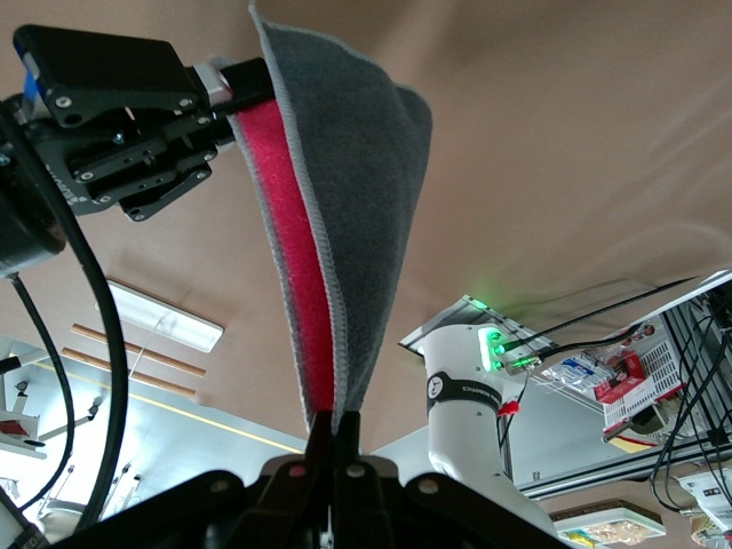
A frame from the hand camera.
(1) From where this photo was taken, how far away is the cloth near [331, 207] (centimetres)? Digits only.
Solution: 17.2
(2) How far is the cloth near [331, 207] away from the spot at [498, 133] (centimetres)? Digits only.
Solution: 41.3
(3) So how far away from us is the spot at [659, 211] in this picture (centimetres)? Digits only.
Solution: 57.6
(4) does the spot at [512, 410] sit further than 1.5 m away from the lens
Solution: No
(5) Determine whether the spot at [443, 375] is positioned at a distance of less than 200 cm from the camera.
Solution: Yes
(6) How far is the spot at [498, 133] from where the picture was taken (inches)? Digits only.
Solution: 20.5
